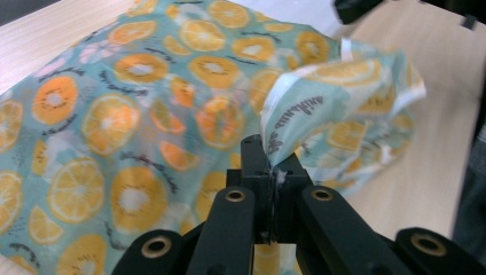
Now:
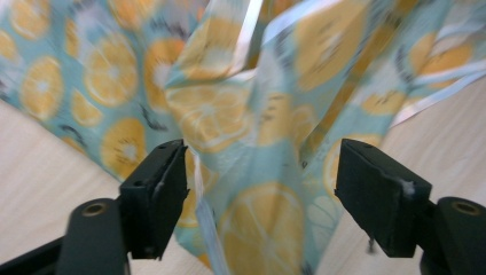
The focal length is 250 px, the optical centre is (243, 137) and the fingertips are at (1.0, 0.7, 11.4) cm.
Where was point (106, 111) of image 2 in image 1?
[67, 228]
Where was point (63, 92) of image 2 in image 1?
[22, 208]
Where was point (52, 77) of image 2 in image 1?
[10, 193]
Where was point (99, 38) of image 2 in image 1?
[69, 160]
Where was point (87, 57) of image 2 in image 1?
[54, 175]
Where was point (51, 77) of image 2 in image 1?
[8, 193]
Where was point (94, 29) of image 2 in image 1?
[66, 152]
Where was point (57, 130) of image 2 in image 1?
[6, 249]
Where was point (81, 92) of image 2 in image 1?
[43, 209]
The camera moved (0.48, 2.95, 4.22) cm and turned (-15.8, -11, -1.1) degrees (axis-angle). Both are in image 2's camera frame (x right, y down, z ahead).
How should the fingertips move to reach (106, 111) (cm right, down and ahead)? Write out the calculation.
Match in image 1: (67, 228)
Lens distortion: small
Corrected for the turn = (67, 228) rotated by (15.8, 11, 1.1) degrees = (137, 148)
Disparity in y = 148 − 111 = 37 px
Pixels from centre = 148 − 137 = 11 px
Depth = (focal length × move down − pixels from centre × move ahead) ÷ disparity = (250 × 2.95 − 11 × 4.22) ÷ 37 = (737.5 − 46.42) ÷ 37 = 691.08 ÷ 37 = 18.7 cm
Right of the camera = (x − centre x) × depth ÷ focal length = (106 − 243) × 18.7 ÷ 250 = -10.2 cm
Down from the camera = (y − centre y) × depth ÷ focal length = (111 − 137) × 18.7 ÷ 250 = -1.9 cm
Offset = (right, down, depth) − fingertips = (-10.2, -1.9, 18.7) − (1.0, 0.7, 11.4) = (-11.2, -2.6, 7.3) cm
Between the fingers? no
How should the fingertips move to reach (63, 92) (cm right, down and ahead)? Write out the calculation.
Match in image 1: (22, 208)
Lens distortion: small
Corrected for the turn = (22, 208) rotated by (15.8, 11, 1.1) degrees = (101, 130)
Disparity in x = 101 − 63 = 38 px
Pixels from centre = 101 − 243 = -142 px
Depth = (focal length × move right − pixels from centre × move ahead) ÷ disparity = (250 × 0.48 − (-142) × 4.22) ÷ 38 = (120 − (-599.24)) ÷ 38 = 719.24 ÷ 38 = 18.9 cm
Right of the camera = (x − centre x) × depth ÷ focal length = (63 − 243) × 18.9 ÷ 250 = -13.6 cm
Down from the camera = (y − centre y) × depth ÷ focal length = (92 − 137) × 18.9 ÷ 250 = -3.4 cm
Offset = (right, down, depth) − fingertips = (-13.6, -3.4, 18.9) − (1.0, 0.7, 11.4) = (-14.6, -4.1, 7.5) cm
Between the fingers? no
